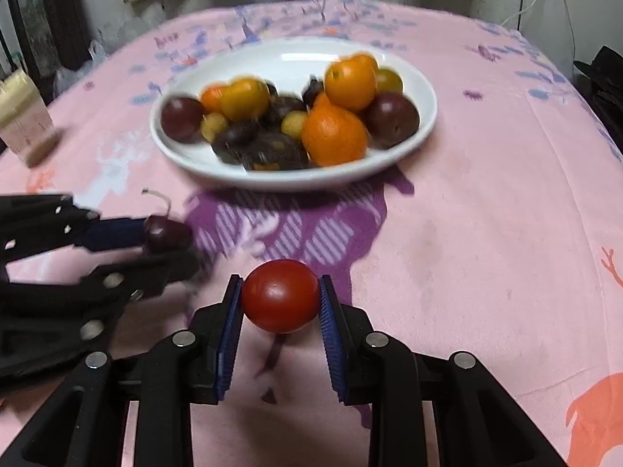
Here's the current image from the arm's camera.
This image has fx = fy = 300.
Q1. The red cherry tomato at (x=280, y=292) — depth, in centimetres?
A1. 10.3 centimetres

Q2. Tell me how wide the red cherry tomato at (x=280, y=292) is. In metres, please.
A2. 0.030 metres

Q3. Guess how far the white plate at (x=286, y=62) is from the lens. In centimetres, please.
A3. 32.3 centimetres

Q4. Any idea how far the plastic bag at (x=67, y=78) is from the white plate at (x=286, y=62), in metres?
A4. 1.199 metres

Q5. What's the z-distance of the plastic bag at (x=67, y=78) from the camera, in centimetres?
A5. 94.8 centimetres

